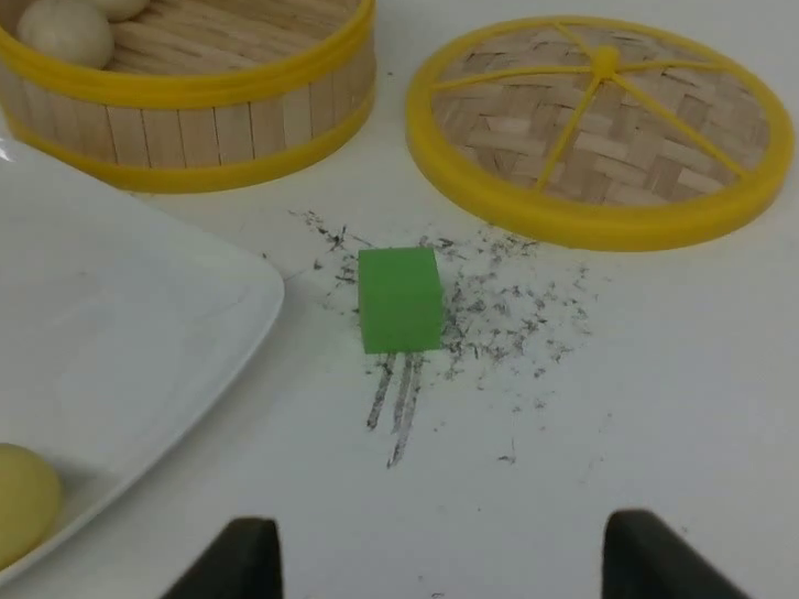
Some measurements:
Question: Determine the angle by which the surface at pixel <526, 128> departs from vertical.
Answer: 77 degrees.

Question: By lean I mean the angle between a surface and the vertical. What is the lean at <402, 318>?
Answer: 6 degrees.

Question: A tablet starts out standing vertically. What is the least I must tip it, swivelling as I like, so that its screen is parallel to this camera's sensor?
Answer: 42 degrees.

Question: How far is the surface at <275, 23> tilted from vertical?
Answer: 89 degrees.

